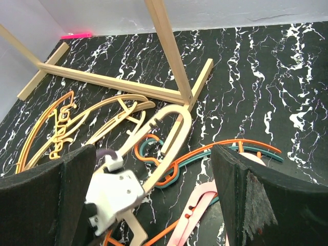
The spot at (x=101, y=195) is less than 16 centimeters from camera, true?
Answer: no
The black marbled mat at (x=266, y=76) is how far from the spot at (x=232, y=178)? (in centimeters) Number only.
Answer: 42.8
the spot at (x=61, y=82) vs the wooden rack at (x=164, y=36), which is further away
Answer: spot at (x=61, y=82)
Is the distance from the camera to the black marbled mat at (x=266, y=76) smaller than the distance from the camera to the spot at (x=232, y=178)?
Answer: no
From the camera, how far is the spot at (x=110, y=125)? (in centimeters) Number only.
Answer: 51.8
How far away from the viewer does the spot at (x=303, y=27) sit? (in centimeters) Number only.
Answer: 50.0
